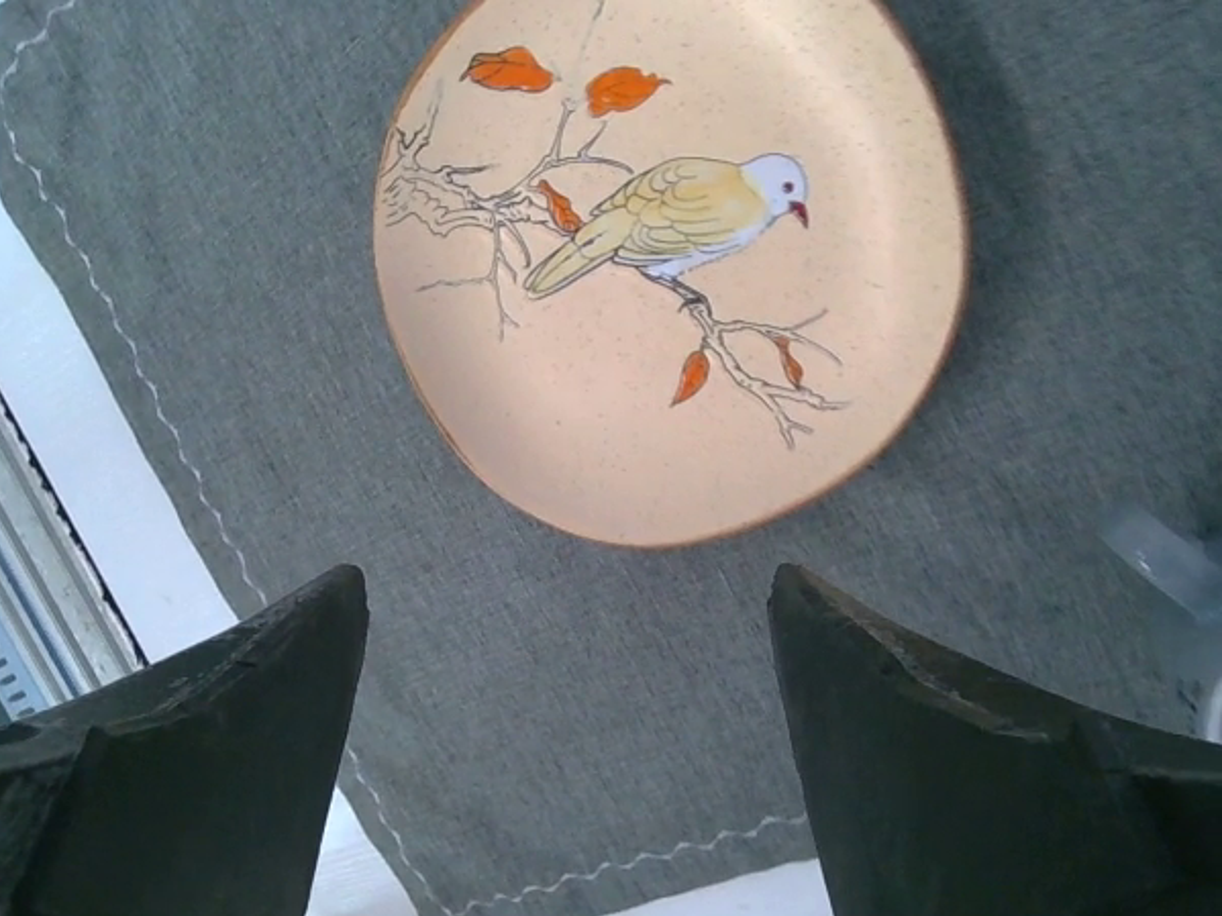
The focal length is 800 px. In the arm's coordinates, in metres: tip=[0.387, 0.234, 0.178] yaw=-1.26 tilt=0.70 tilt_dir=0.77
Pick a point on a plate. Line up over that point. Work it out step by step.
Plate: pixel (672, 229)
Going straight down, the gripper lands at: (713, 429)
Error right in the picture ≈ -0.019 m
Error up in the picture ≈ 0.069 m
Picture right, in the arm's axes = (cos(yaw), sin(yaw)) = (cos(-1.26), sin(-1.26)) = (0.306, -0.952)
Picture up, in the arm's axes = (-sin(yaw), cos(yaw)) = (0.952, 0.306)
Move = error right × picture right + error up × picture up = -0.019 × (0.306, -0.952) + 0.069 × (0.952, 0.306) = (0.060, 0.039) m
New position = tip + move = (0.387, 0.234) + (0.060, 0.039) = (0.447, 0.273) m
Length of the move = √(0.060² + 0.039²) = 0.072 m
Lined up before the move (within 0.02 m)? 0.072 ≥ 0.02, so no
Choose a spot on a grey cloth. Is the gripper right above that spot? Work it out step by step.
Grey cloth: pixel (572, 745)
Going straight down, the gripper lands at: (713, 429)
Error right in the picture ≈ -0.059 m
Error up in the picture ≈ -0.150 m
Picture right, in the arm's axes = (cos(yaw), sin(yaw)) = (cos(-1.26), sin(-1.26)) = (0.306, -0.952)
Picture up, in the arm's axes = (-sin(yaw), cos(yaw)) = (0.952, 0.306)
Move = error right × picture right + error up × picture up = -0.059 × (0.306, -0.952) + (-0.150) × (0.952, 0.306) = (-0.161, 0.010) m
New position = tip + move = (0.387, 0.234) + (-0.161, 0.010) = (0.226, 0.244) m
Length of the move = √((-0.161)² + 0.010²) = 0.161 m
Lined up (within 0.02 m)? 0.161 ≥ 0.02, so no
